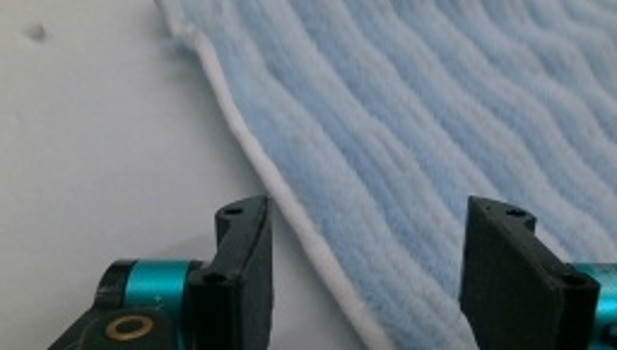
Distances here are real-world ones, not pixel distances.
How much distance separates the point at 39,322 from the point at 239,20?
0.355ft

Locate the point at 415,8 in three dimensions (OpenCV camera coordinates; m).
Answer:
(0.039, -0.060, 0.194)

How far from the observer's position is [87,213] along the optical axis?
0.12 meters

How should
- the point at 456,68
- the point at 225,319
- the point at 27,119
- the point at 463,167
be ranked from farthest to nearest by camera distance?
the point at 456,68
the point at 463,167
the point at 27,119
the point at 225,319

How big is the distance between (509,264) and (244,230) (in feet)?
0.14

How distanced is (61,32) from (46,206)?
5.8cm

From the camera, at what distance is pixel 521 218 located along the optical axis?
9.2 centimetres

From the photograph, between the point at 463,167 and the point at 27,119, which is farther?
the point at 463,167

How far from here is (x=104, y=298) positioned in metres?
0.07

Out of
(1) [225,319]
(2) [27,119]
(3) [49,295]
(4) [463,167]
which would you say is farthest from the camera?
(4) [463,167]

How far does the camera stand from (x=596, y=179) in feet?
0.54

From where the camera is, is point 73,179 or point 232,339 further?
point 73,179

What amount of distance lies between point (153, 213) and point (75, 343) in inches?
2.30

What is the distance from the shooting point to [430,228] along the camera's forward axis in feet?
0.46

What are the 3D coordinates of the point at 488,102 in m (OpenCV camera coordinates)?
(0.060, -0.024, 0.175)

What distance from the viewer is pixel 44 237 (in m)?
0.12

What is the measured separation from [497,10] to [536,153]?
0.07 metres

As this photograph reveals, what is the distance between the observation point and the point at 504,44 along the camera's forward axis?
0.20 metres

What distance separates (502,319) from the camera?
0.08 m

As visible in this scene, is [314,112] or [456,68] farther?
[456,68]

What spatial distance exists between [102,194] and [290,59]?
72 mm

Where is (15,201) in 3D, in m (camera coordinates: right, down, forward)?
(-0.066, 0.006, 0.119)

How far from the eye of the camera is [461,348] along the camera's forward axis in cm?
11.0
